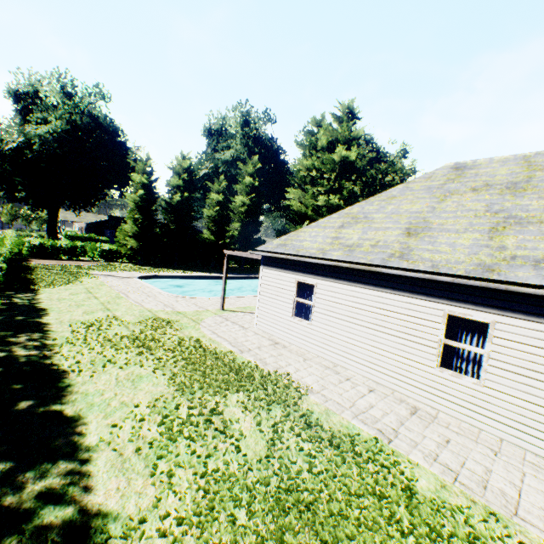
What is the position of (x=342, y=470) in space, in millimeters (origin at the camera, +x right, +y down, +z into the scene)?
(1174, 3323, 4555)

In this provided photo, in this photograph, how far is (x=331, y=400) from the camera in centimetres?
677

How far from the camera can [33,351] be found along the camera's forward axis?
7.59 meters

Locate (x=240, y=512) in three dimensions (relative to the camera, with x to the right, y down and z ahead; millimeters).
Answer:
(-422, 3264, 3697)

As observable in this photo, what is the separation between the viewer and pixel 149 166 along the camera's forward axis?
30.5m

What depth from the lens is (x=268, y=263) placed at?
11.6 meters

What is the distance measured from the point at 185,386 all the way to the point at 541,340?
7.81 metres

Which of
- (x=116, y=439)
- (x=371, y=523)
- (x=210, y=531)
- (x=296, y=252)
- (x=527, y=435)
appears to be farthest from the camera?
(x=296, y=252)

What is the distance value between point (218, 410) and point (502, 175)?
11.2 metres

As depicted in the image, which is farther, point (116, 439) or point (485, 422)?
point (485, 422)

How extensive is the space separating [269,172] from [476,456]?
171 feet

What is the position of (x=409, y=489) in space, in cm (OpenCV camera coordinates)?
(218, 345, 432)

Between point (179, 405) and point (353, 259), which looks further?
point (353, 259)

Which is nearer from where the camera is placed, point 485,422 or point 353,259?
point 485,422

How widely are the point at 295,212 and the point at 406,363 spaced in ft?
118

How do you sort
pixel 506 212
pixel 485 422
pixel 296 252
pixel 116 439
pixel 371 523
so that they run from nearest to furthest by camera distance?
1. pixel 371 523
2. pixel 116 439
3. pixel 485 422
4. pixel 506 212
5. pixel 296 252

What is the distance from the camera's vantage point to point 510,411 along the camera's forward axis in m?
5.88

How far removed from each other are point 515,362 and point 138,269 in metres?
28.2

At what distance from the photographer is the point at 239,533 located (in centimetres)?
342

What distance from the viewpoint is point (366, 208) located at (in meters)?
10.9

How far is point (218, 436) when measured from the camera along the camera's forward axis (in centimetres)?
509

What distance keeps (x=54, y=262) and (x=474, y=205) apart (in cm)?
3177

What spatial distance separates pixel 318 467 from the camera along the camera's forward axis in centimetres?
461
